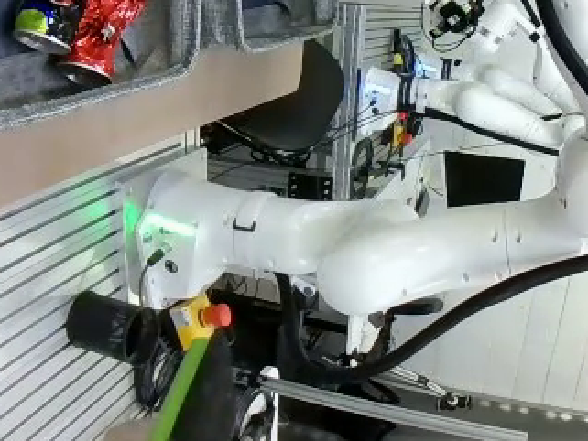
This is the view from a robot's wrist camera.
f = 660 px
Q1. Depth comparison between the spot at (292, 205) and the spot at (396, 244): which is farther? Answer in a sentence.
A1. Between the spot at (292, 205) and the spot at (396, 244), the more distant from the lens is the spot at (292, 205).

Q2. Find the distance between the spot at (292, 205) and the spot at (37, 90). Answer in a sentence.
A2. From the spot at (292, 205) to the spot at (37, 90) it is 48.4 cm.

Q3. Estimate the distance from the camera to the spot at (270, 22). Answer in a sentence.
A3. The camera sees the spot at (270, 22) at a depth of 88.8 cm.

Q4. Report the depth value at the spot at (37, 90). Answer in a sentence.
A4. From the lens, the spot at (37, 90) is about 52.1 cm away.

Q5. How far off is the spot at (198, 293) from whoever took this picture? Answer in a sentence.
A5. The spot at (198, 293) has a depth from the camera of 106.5 cm.

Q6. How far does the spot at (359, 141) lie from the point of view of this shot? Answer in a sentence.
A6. Looking through the camera, the spot at (359, 141) is about 208.6 cm away.

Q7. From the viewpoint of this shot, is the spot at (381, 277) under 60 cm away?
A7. no

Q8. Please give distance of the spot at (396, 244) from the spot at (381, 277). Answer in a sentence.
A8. Measured point to point, the spot at (396, 244) and the spot at (381, 277) are 4.5 cm apart.

